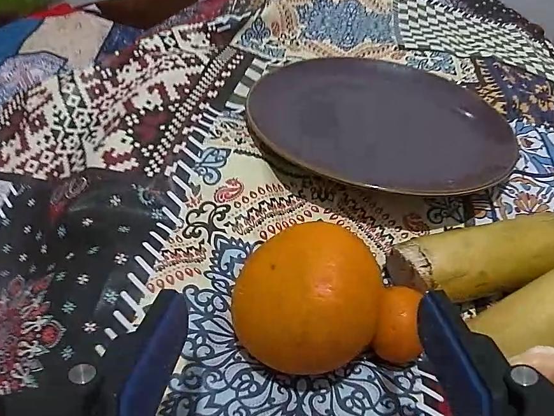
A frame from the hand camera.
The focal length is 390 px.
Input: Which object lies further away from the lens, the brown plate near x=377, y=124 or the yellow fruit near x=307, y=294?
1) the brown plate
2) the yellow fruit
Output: 1
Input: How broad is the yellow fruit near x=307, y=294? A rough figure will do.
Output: 2 inches
